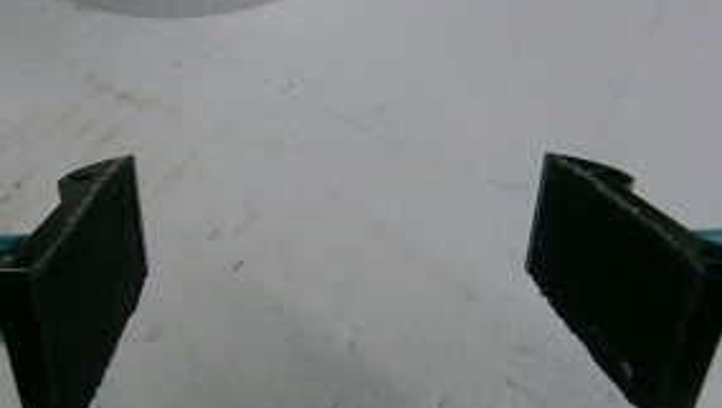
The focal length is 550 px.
Give me the range from the camera to the spot at (540, 117). Reply in plain English. Answer: Close to 8.8 inches.
Range to the spot at (578, 89)? Reply in plain English. Answer: Its depth is about 9.3 inches.
Say whether the spot at (160, 21) sits closer to the lens than the spot at (371, 269) does. Answer: No
For this image, is the camera closer to the spot at (596, 333) or not, when compared with the spot at (69, 57)? Answer: Yes
Estimate the distance between the camera and the spot at (125, 234). Reply in plain English. Answer: 3.8 inches, roughly.
